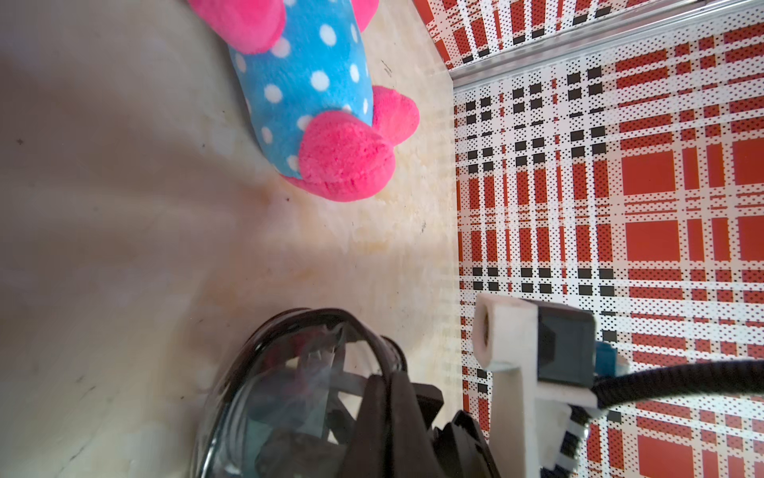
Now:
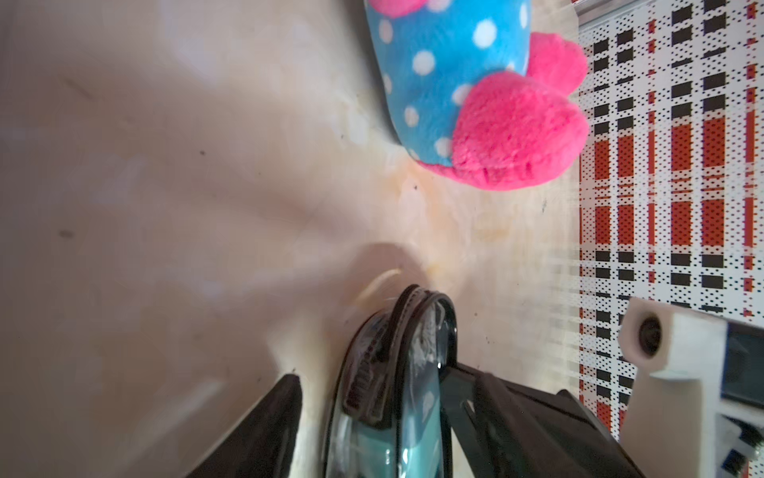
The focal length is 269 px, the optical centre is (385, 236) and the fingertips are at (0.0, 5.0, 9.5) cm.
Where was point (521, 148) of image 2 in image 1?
[344, 167]
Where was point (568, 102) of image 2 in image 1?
[381, 138]
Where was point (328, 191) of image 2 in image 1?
[183, 193]
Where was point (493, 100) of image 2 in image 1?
[325, 130]
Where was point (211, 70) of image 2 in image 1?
[40, 63]
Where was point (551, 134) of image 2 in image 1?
[364, 159]
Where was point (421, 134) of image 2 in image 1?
[276, 150]
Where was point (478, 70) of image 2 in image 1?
[317, 106]
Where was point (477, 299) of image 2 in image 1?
[356, 304]
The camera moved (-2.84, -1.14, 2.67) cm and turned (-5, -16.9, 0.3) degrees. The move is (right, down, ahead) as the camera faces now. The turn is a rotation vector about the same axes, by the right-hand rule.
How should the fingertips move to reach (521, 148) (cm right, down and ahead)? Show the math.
Match in image 1: (344, 167)
Lens distortion: small
With the camera's turn undone = (344, 167) rotated by (5, 16.9, -0.3) degrees = (424, 141)
Disparity in x = 424 − 521 = -97 px
Pixels from centre = 424 − 385 = 39 px
Depth = (focal length × move right − pixels from centre × move ahead) / disparity = (269 × (-2.84) − 39 × 2.67) / (-97) = (-763.96 − 104.13) / (-97) = -868.09 / (-97) = 8.9 cm
Right of the camera ≈ 4.5 cm
Down from the camera ≈ -2.7 cm
From the fingertips = (right, down, depth) − fingertips = (4.5, -2.7, 8.9) − (0.0, 5.0, 9.5) = (4.5, -7.7, -0.6) cm
Between the fingers? no
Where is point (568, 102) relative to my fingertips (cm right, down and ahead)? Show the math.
Match in image 1: (381, 138)
Lens distortion: small
With the camera's turn undone = (381, 138) rotated by (5, 16.9, -0.3) degrees = (463, 105)
Disparity in x = 463 − 568 = -105 px
Pixels from centre = 463 − 385 = 78 px
Depth = (focal length × move right − pixels from centre × move ahead) / disparity = (269 × (-2.84) − 78 × 2.67) / (-105) = (-763.96 − 208.26) / (-105) = -972.22 / (-105) = 9.3 cm
Right of the camera ≈ 6.3 cm
Down from the camera ≈ -4.3 cm
From the fingertips = (right, down, depth) − fingertips = (6.3, -4.3, 9.3) − (0.0, 5.0, 9.5) = (6.3, -9.3, -0.2) cm
Between the fingers? no
